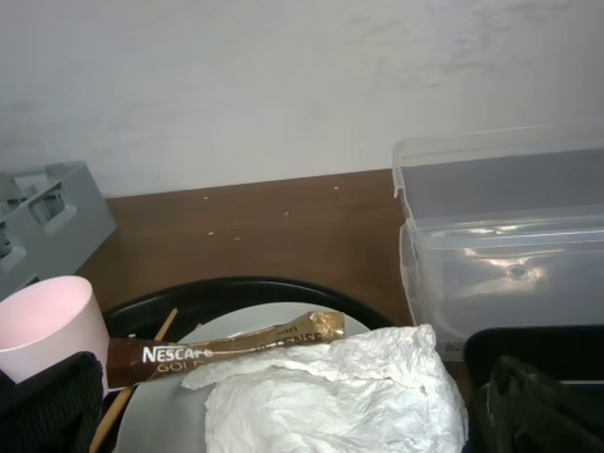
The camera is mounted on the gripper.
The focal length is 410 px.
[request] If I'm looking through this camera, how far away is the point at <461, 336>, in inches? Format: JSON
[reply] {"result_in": 11.7}
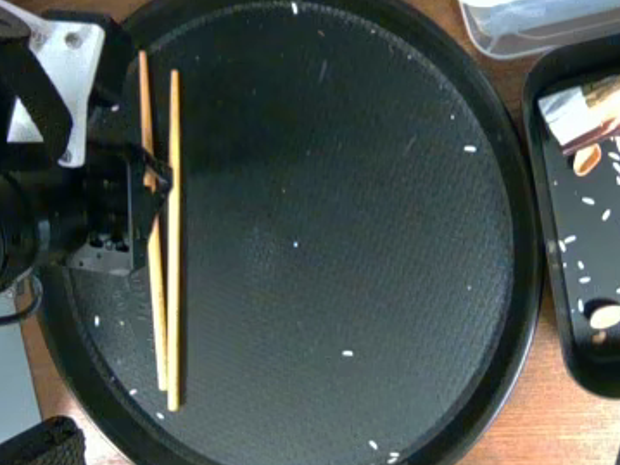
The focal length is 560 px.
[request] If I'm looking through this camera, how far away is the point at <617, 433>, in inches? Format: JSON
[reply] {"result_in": 12.5}
